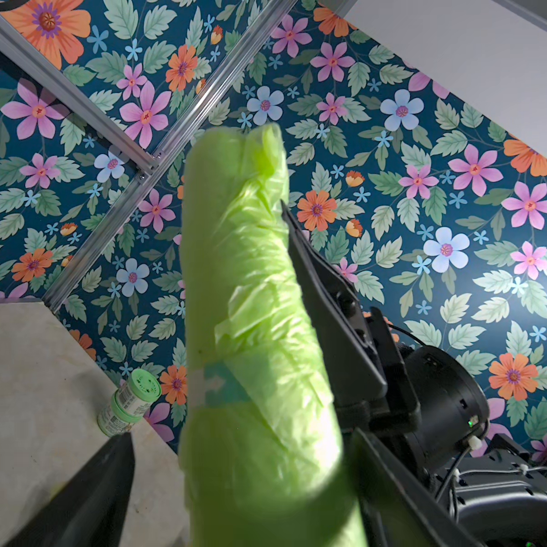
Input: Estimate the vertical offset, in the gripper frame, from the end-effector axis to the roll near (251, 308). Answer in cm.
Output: Shift 3.8 cm up.
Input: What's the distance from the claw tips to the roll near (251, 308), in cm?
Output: Distance is 4.1 cm.
